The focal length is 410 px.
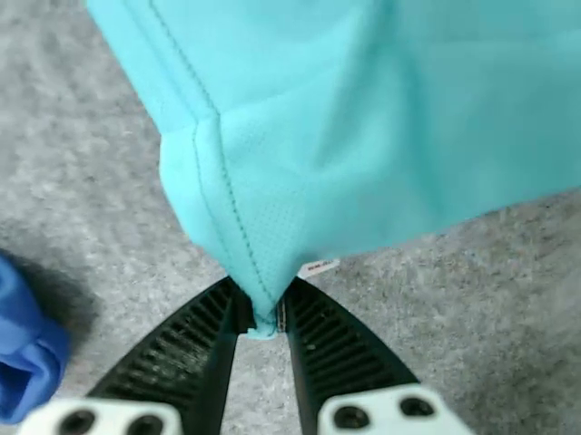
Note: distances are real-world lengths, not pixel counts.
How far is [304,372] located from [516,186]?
0.294 feet

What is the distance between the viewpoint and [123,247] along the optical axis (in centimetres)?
15.1

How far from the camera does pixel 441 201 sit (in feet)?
0.425

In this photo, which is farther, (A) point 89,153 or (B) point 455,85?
(A) point 89,153

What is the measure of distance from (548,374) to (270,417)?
113 millimetres

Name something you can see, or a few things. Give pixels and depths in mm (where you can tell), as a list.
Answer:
- teal shirt (363, 119)
- blue garment (23, 363): 150 mm

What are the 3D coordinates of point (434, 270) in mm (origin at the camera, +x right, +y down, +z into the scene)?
(55, 21, 148)

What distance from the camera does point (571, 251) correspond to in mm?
142

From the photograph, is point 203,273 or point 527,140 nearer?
point 527,140

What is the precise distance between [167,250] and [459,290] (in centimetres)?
10.7

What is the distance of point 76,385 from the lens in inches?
6.99

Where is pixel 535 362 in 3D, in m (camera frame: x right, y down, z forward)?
(0.098, 0.058, 0.159)

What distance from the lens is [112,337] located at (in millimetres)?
167

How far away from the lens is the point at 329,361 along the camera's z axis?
0.289ft

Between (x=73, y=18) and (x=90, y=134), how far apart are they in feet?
0.114

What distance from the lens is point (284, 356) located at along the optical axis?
6.49 inches

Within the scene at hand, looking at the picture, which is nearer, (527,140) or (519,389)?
(527,140)

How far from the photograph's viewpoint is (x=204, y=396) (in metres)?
0.081
